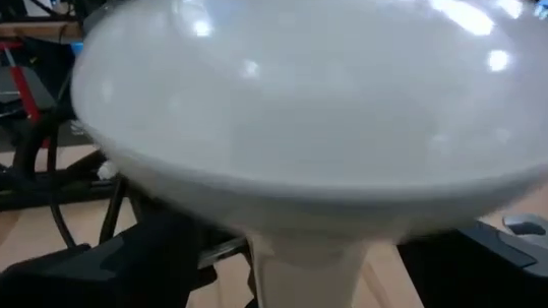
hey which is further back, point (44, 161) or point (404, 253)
Point (44, 161)
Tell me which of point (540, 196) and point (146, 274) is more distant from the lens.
Point (540, 196)
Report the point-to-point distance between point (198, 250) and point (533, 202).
About 24 inches
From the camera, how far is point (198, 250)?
About 4 inches
